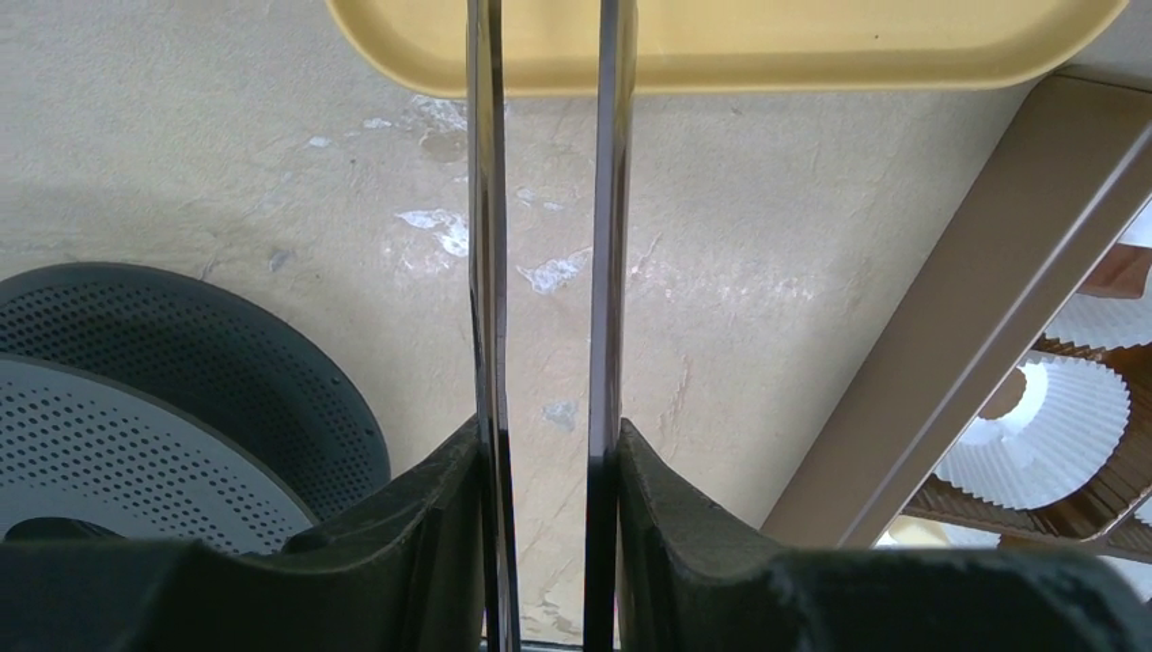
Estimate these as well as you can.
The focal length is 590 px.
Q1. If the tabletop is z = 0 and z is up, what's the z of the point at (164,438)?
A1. 67 mm.

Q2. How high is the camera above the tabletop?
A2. 211 mm.

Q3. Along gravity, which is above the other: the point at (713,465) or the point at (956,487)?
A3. The point at (956,487).

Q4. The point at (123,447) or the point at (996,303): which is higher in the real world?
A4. The point at (123,447).

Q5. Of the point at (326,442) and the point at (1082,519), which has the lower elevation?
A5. The point at (326,442).

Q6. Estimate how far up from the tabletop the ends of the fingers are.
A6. 96 mm.

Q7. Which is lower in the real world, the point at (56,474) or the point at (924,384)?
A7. The point at (924,384).

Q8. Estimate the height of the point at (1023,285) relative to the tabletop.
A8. 48 mm.

